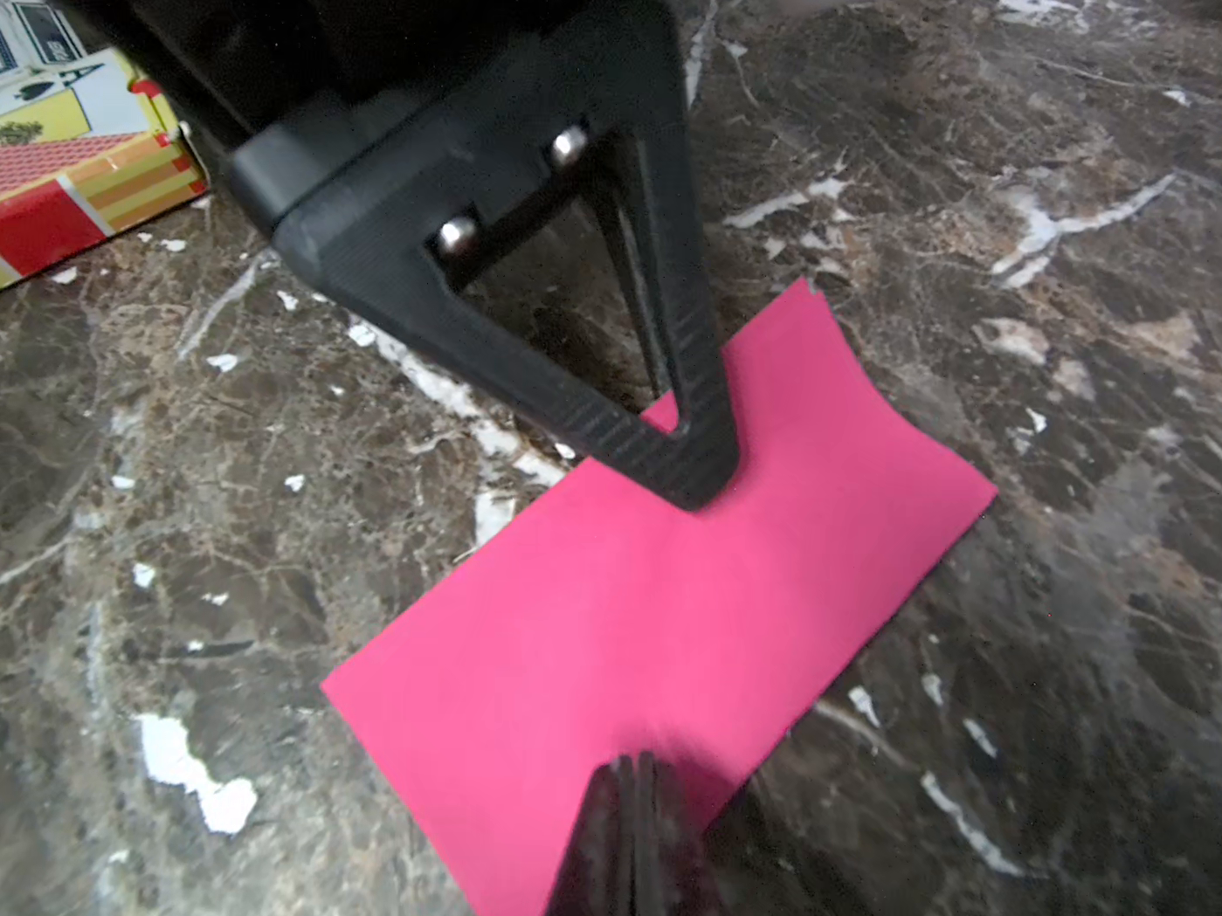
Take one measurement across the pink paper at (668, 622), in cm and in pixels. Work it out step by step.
Physical size ≈ 12.2 cm
Edges: (423, 830), (906, 422)
Apparent size = √((906 - 423)² + (830 - 422)²) = 632 px
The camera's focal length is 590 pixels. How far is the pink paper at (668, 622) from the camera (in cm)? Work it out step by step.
Distance = focal length · physical size / apparent size = 590 · 12.2 / 632 = 11.4 cm
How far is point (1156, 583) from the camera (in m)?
0.115
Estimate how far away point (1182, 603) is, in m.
0.112
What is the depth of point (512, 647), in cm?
11.3
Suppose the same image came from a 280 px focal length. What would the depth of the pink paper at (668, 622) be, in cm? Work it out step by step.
Distance = focal length · physical size / apparent size = 280 · 12.2 / 632 = 5.4 cm
